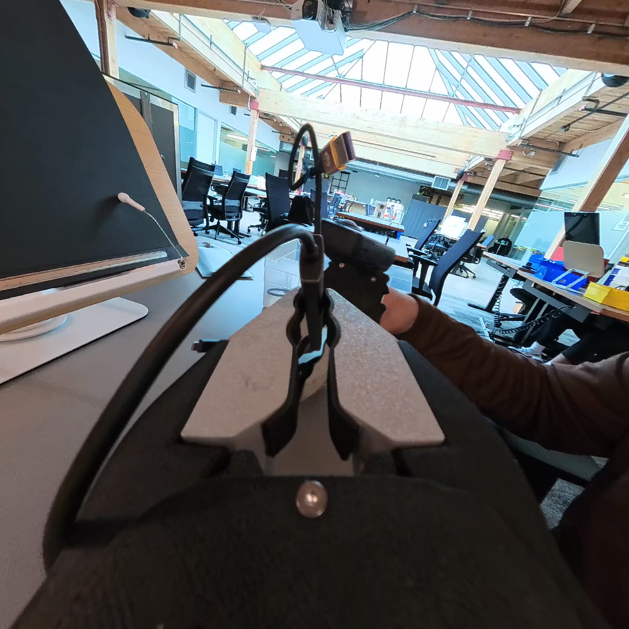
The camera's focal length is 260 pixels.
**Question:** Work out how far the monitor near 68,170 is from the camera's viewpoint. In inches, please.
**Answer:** 9.7

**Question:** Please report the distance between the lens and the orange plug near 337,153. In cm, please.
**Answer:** 13.0

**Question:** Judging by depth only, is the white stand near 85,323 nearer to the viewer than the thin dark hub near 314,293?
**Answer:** No

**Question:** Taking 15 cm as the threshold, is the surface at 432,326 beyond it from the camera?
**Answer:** Yes

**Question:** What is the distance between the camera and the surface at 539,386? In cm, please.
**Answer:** 32.2

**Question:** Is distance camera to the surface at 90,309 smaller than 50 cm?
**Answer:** Yes

